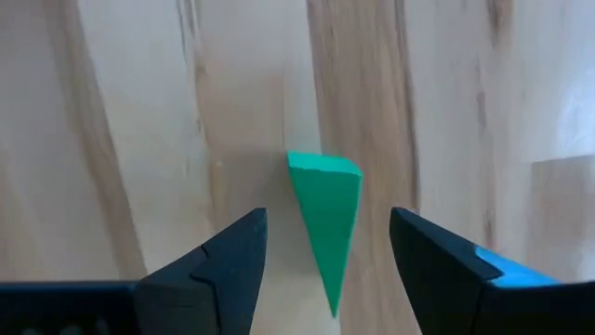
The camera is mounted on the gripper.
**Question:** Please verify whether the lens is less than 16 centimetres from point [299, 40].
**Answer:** yes

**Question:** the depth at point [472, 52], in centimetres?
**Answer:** Depth: 13.4 centimetres.

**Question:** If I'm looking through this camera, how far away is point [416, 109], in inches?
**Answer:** The depth is 5.4 inches.

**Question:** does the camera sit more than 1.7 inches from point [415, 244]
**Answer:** yes

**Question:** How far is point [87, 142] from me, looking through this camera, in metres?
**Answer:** Depth: 0.127 metres.

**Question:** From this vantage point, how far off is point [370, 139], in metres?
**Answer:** Estimated at 0.138 metres.

